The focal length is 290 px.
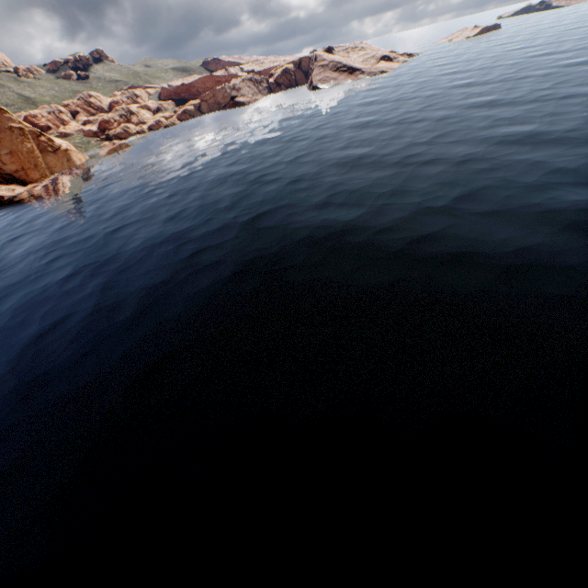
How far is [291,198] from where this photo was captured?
115ft

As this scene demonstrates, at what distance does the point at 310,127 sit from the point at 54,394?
63263 mm

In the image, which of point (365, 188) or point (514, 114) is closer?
point (365, 188)

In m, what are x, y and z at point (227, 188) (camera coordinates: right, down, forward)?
(-9.66, -15.25, 42.62)

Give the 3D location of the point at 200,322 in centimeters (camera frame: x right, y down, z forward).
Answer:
(-669, 208, 2109)

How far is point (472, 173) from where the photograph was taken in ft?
100

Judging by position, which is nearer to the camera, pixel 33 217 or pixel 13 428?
pixel 13 428

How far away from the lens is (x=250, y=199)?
3747 cm

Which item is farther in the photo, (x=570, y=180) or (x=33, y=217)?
(x=33, y=217)

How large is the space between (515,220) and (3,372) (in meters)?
40.0

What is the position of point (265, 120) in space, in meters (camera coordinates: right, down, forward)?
(-7.84, -46.90, 79.62)

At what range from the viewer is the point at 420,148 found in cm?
3919

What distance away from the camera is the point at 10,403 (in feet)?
61.5

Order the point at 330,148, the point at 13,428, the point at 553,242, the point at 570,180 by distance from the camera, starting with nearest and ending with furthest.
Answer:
the point at 13,428, the point at 553,242, the point at 570,180, the point at 330,148

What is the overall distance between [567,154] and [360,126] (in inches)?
1330

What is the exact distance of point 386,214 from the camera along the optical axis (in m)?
27.5

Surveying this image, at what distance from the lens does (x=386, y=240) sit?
24297 millimetres

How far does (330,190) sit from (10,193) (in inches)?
3229

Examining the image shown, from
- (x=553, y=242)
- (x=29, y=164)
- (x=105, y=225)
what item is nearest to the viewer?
(x=553, y=242)

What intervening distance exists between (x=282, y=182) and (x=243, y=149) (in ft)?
84.2

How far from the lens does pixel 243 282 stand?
78.3ft

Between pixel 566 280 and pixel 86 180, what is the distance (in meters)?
84.3

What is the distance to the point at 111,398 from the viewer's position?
57.4 feet
